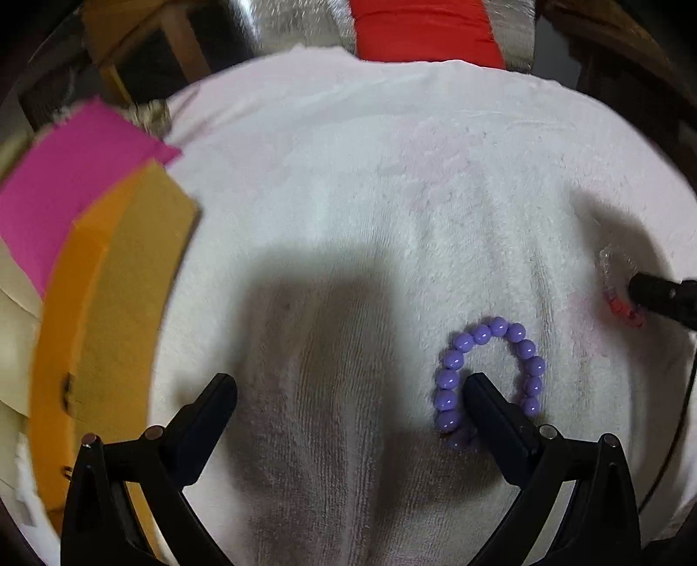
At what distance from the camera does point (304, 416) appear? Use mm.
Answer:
about 113 mm
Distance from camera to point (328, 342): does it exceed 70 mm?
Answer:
yes
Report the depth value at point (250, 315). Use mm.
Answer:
about 145 mm
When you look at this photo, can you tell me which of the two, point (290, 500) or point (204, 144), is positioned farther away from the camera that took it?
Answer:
point (204, 144)
